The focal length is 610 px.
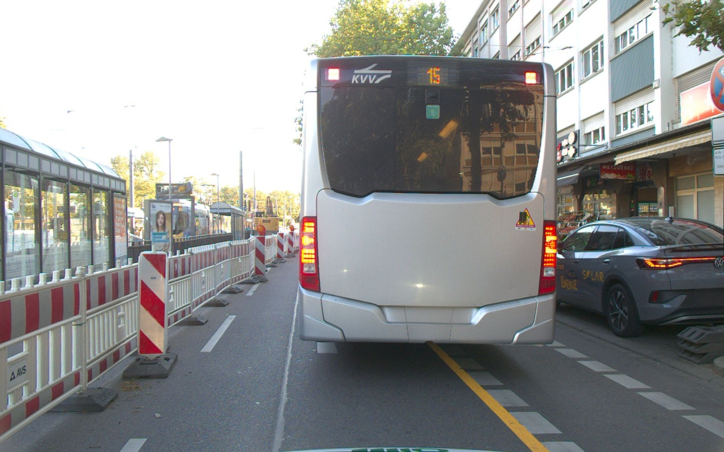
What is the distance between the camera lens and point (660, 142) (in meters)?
15.5

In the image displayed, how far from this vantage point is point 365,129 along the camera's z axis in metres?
5.77

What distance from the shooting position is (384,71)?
5.74 m

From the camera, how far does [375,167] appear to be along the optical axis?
18.7ft

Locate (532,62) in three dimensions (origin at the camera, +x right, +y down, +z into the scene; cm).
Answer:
(159, -148, 589)

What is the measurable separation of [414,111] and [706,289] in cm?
475

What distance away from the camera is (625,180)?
862 inches

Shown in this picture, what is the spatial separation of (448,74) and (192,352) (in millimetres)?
4266

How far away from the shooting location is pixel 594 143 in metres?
25.0

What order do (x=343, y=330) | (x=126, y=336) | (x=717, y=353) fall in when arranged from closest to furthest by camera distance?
1. (x=343, y=330)
2. (x=126, y=336)
3. (x=717, y=353)

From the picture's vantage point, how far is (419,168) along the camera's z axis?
18.8 ft

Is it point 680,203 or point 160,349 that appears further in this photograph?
point 680,203

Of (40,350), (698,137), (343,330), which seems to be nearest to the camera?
(40,350)

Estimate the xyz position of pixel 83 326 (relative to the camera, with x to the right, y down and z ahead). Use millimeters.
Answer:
(-2356, 827, 5052)

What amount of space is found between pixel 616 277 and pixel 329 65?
5.43 meters

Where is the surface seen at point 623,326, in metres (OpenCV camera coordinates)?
(3.54, 1.37, 8.42)

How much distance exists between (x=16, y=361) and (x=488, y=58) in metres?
4.58

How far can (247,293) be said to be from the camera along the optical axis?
13632 mm

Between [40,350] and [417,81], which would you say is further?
[417,81]

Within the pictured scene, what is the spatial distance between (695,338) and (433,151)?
3901mm

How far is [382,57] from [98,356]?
3687mm

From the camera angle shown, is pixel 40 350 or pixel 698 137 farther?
pixel 698 137

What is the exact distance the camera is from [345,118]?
571 cm
